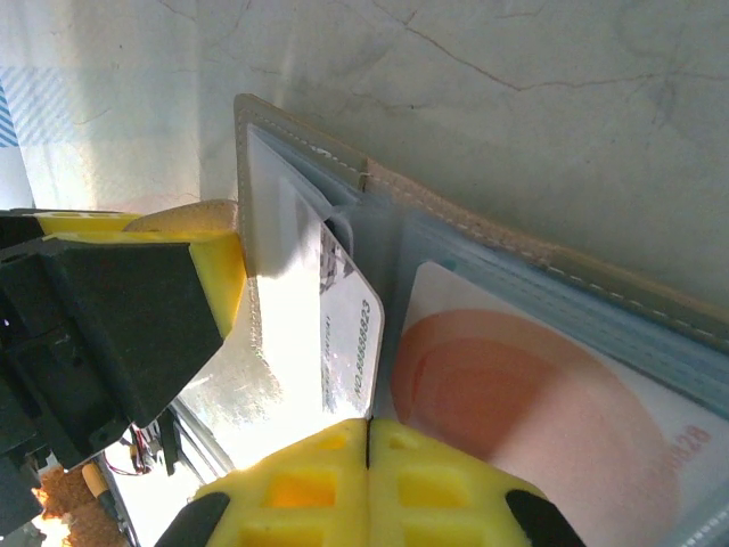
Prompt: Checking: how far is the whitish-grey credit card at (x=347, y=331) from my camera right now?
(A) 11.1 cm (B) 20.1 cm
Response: (A)

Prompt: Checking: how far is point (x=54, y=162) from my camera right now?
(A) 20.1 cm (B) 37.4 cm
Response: (B)

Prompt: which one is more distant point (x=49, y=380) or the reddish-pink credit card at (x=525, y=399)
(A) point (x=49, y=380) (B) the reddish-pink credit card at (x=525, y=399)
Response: (A)

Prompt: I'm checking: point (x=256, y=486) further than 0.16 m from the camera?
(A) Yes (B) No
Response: (B)

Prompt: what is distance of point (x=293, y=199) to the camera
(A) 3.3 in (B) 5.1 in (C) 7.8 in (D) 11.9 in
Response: (B)

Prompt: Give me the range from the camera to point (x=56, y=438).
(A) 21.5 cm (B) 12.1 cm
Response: (B)

